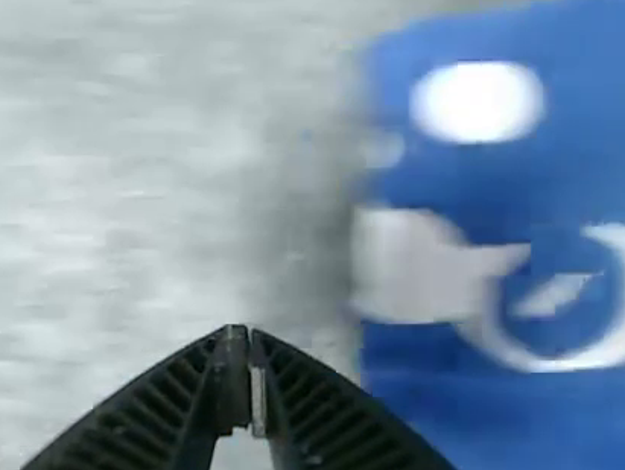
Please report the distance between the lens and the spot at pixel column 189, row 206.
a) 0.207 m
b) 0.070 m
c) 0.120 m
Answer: c)
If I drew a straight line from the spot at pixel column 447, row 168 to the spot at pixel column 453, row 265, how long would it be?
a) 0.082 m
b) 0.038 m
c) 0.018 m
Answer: c)
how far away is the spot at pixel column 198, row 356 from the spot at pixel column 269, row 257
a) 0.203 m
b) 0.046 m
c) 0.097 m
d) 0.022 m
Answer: d)
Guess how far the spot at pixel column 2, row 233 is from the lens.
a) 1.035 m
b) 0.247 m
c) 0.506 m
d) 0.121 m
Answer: d)
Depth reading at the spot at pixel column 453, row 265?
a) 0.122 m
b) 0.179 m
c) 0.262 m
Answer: a)
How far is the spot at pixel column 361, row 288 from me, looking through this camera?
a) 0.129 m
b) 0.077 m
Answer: a)
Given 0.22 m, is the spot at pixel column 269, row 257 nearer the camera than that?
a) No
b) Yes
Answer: b)
